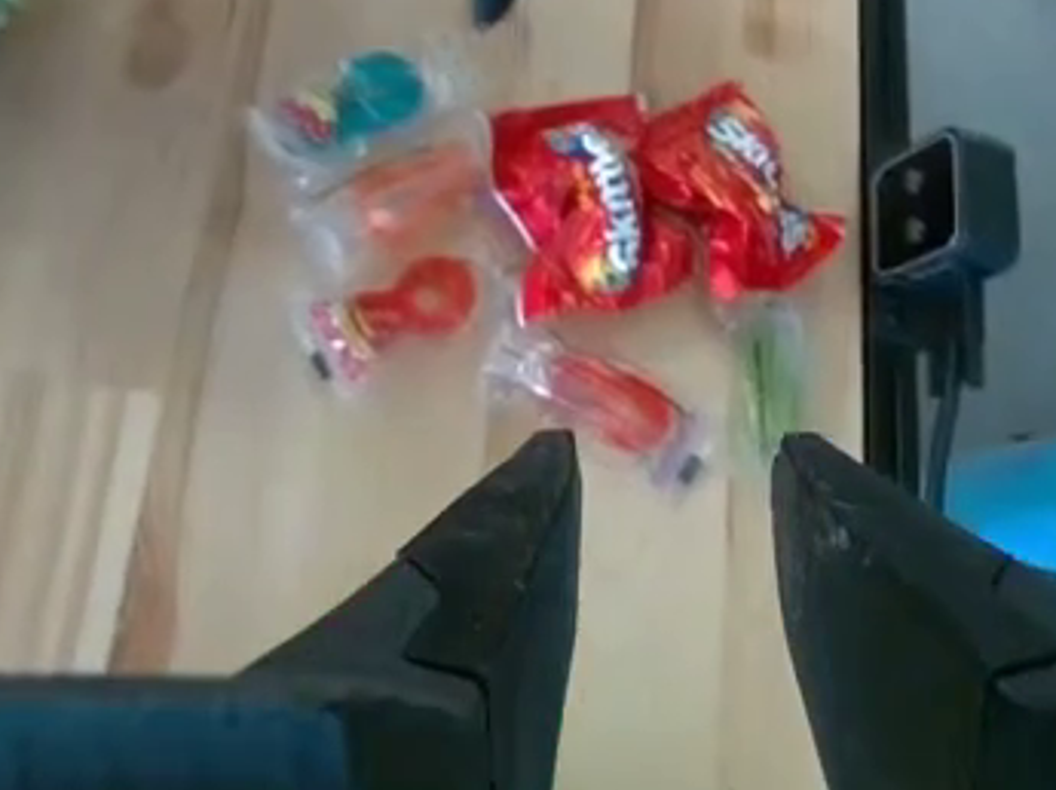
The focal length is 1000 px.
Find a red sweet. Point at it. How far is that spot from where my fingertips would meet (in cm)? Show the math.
Where the fingertips would meet: pixel (685, 484), depth ~ 11.0 cm
Red sweet: pixel (705, 160), depth ~ 33.5 cm
Ahead = object depth - fingertip depth = 33.5 - 11.0 = 22.5 cm
Right of the fingertips ~ 2.8 cm
Down from the fingertips ~ -7.0 cm
Total distance = sqrt(ahead**2 + right**2 + down**2) = sqrt(22.5**2 + 2.8**2 + (-7.0)**2) = 23.7 cm
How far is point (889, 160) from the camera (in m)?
0.385
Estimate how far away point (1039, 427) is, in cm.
136.8
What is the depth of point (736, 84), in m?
0.360
